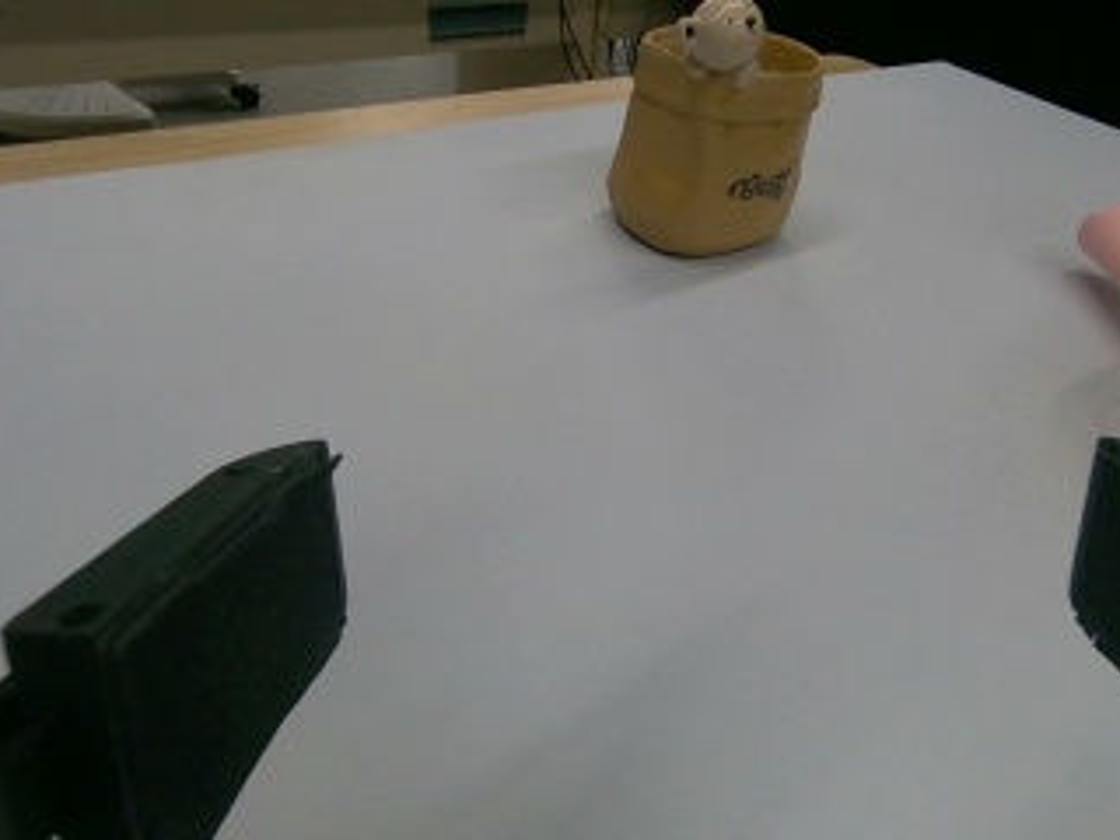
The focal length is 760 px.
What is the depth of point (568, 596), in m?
0.189
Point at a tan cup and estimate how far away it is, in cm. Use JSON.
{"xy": [705, 166], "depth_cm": 30.3}
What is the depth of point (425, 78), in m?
2.152
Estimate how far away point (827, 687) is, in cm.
17.9
